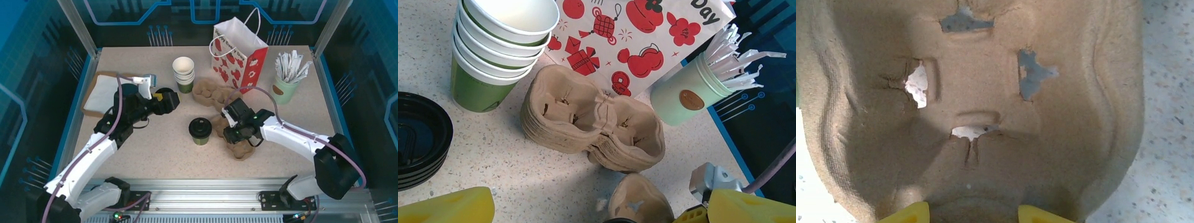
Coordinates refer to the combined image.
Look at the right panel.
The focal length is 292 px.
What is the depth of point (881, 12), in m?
0.107
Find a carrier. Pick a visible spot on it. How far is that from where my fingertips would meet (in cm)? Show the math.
Where the fingertips would meet: at (976, 221), depth ≈ 9.3 cm
Carrier: at (971, 65), depth ≈ 12.6 cm
Ahead = object depth - fingertip depth = 12.6 - 9.3 = 3.3 cm
Right of the fingertips ≈ -0.2 cm
Down from the fingertips ≈ -5.5 cm
Total distance = √(ahead² + right² + down²) = √(3.3² + (-0.2)² + (-5.5)²) = 6.4 cm
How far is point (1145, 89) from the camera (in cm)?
14.4
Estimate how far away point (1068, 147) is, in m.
0.099
